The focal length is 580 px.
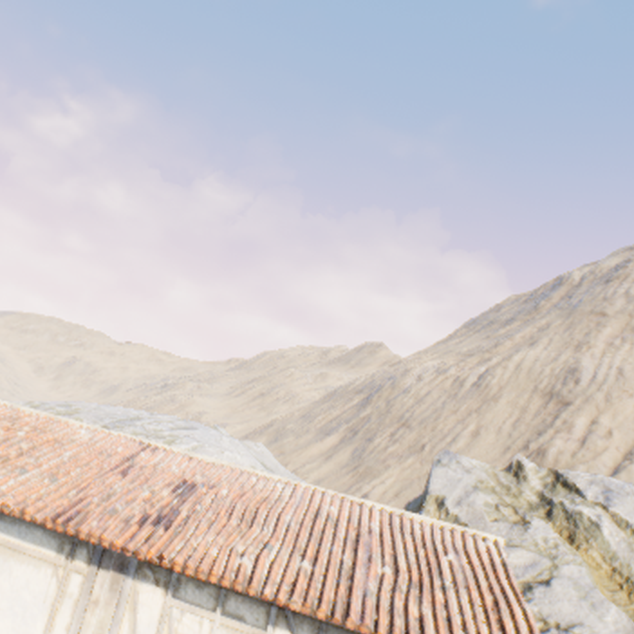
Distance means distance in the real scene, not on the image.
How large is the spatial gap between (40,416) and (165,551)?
6.24 metres

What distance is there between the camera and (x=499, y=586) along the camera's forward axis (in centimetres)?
1043

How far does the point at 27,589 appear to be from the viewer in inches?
371

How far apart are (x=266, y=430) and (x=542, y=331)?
3311 centimetres

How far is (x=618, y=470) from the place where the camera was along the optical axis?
3961 centimetres

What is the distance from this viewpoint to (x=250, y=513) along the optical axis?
422 inches

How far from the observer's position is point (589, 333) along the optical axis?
60.0m

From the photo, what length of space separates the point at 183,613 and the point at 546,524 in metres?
12.5

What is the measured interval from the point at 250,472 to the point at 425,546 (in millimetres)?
3626

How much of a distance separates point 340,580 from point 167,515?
285 centimetres

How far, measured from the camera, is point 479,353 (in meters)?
68.3

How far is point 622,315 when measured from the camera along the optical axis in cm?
6170

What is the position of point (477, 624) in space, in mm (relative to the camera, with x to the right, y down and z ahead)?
(2026, 3997, 9111)

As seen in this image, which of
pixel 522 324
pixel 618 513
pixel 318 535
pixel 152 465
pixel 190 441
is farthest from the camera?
pixel 522 324

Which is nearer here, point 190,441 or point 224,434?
point 190,441

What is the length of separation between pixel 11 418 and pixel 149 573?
5375 mm

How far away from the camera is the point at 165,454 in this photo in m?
12.5

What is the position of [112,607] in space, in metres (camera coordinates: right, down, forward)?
(-3.18, 4.29, 9.28)

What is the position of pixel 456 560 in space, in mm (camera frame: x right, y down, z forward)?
(2158, 3901, 11000)

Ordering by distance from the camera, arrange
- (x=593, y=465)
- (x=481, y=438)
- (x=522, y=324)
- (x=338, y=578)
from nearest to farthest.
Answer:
(x=338, y=578)
(x=593, y=465)
(x=481, y=438)
(x=522, y=324)

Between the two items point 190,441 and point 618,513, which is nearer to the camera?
point 618,513

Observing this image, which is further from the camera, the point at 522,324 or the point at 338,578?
the point at 522,324

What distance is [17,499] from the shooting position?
29.7 feet
